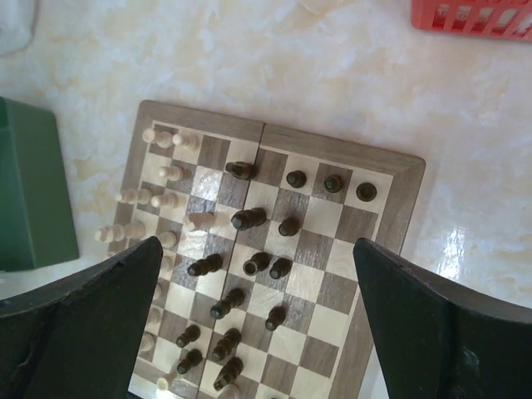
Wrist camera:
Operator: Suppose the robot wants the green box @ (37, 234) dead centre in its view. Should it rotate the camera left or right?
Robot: Left
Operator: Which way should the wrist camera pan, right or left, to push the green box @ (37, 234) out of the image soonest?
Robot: Right
